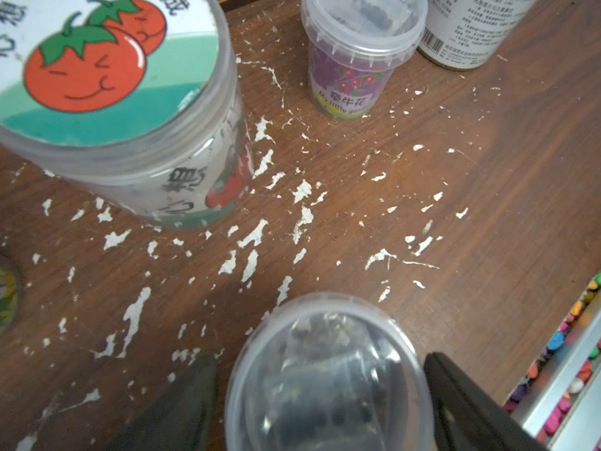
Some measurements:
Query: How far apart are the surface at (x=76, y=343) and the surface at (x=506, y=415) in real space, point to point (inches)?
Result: roughly 7.4 in
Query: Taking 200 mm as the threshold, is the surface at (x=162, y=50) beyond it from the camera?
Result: nope
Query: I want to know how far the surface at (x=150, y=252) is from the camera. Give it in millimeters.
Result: roughly 155 mm
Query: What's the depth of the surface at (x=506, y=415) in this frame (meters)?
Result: roughly 0.061 m
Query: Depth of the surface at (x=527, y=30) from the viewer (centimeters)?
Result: roughly 22.5 cm
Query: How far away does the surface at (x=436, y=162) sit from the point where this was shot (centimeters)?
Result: roughly 18.3 cm
